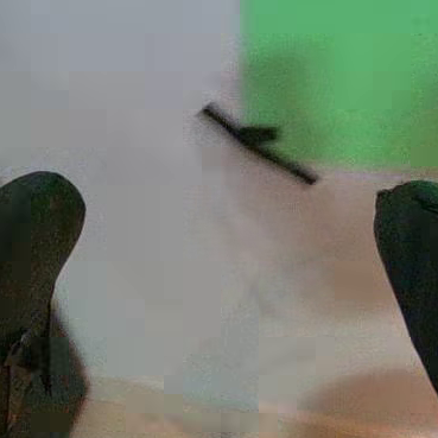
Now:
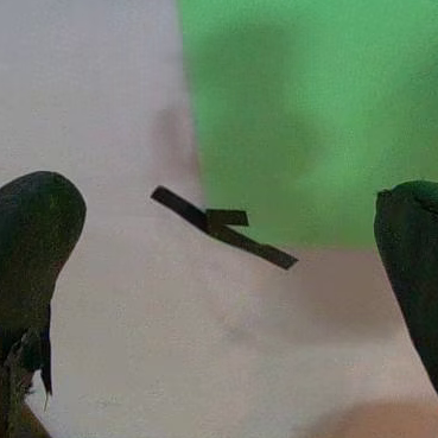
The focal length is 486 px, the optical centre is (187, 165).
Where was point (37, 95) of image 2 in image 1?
[116, 17]
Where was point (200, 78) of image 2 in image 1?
[250, 4]
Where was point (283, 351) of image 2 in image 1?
[302, 272]
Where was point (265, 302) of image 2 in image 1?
[290, 219]
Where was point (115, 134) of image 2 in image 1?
[177, 53]
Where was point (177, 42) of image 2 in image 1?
out of view
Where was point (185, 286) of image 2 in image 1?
[222, 202]
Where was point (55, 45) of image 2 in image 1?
out of view
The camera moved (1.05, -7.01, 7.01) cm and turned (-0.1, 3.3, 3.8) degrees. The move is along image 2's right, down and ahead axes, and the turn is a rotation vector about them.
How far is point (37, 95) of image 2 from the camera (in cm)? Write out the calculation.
In image 1: (116, 17)
Lens distortion: small
With the camera's turn undone = (116, 17) rotated by (0.1, -3.3, -3.8) degrees = (77, 20)
Parallax in y = 20 - 95 = -75 px
Pixels from centre = 20 - 165 = -145 px
Depth = (focal length * move down - pixels from centre * move ahead) / parallax = (486 * (-7.01) - (-145) * 7.01) / (-75) = (-3406.86 - (-1016.45)) / (-75) = -2390.41 / (-75) = 31.9 cm
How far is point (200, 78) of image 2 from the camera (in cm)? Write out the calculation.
In image 1: (250, 4)
Lens distortion: small
With the camera's turn undone = (250, 4) rotated by (0.1, -3.3, -3.8) degrees = (211, 1)
Parallax in y = 1 - 78 = -77 px
Pixels from centre = 1 - 165 = -164 px
Depth = (focal length * move down - pixels from centre * move ahead) / parallax = (486 * (-7.01) - (-164) * 7.01) / (-77) = (-3406.86 - (-1149.64)) / (-77) = -2257.22 / (-77) = 29.3 cm
